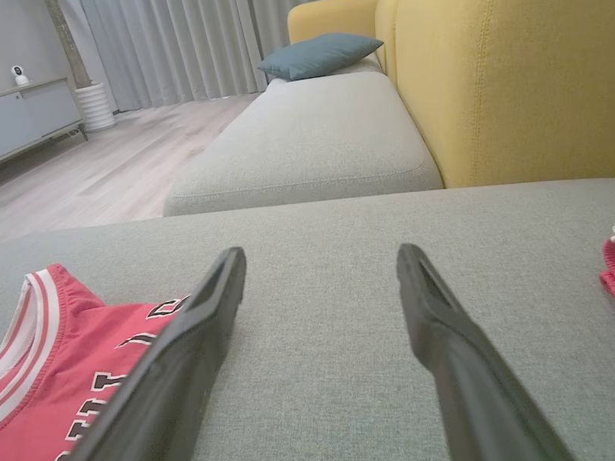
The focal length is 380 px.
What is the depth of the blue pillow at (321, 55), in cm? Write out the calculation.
Real size ~ 54.6 cm
Opposite edges: (265, 73), (374, 39)
Apparent size = sqrt((374 - 265)**2 + (73 - 39)**2) = 114 px
Distance = focal length * real size / apparent size = 380 * 54.6 / 114 = 182.0 cm
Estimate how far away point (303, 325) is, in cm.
30.9
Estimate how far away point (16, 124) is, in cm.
237.4
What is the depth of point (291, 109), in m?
1.103
